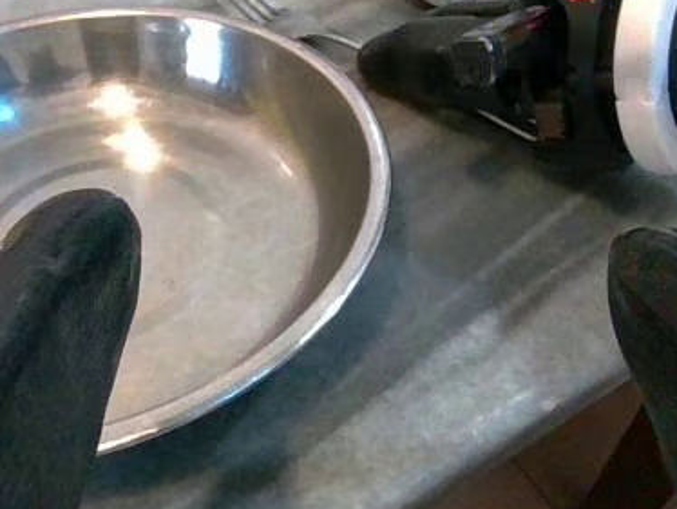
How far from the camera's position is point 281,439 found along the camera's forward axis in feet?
0.561

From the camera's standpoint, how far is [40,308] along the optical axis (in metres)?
0.070

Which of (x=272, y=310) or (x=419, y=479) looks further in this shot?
(x=272, y=310)

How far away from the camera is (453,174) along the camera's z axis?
0.228 meters

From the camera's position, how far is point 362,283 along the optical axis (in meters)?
0.200

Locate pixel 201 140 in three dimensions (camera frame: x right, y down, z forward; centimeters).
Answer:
(-4.4, -3.6, 23.2)

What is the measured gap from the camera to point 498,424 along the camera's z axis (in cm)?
17.6

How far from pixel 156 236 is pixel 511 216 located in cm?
10.4

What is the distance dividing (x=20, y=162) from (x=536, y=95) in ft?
0.504

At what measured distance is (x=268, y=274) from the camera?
7.85 inches

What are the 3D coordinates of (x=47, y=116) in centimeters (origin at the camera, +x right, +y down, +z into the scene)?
(-9.2, -4.4, 22.8)

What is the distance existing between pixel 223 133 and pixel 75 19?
6.1 cm

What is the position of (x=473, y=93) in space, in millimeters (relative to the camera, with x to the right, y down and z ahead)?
(41, -49, 221)

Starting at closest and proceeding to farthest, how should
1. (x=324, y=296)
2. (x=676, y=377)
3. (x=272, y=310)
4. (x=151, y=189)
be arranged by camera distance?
(x=676, y=377), (x=324, y=296), (x=272, y=310), (x=151, y=189)

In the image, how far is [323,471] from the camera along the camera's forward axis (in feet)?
0.547

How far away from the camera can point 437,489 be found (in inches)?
6.62

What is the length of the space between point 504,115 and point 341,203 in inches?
2.36

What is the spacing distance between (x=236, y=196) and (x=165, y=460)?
8.2 centimetres

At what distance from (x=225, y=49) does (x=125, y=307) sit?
0.511 ft

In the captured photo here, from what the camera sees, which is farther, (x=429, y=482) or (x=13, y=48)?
(x=13, y=48)

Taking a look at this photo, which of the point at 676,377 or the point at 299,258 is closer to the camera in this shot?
the point at 676,377

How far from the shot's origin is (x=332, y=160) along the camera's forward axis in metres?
0.211

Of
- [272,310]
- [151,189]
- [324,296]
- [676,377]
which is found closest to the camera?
[676,377]
